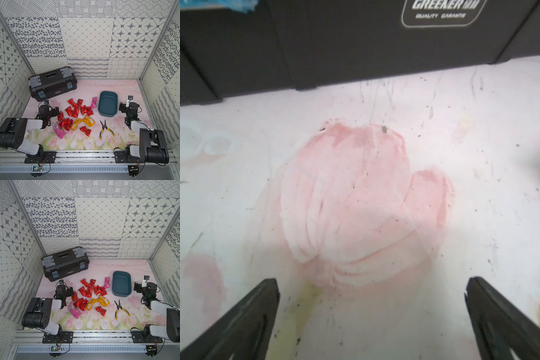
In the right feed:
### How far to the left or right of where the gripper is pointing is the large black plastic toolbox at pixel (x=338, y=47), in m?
Left 0.023 m

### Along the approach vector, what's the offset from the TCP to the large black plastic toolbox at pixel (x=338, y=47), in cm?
9.4 cm

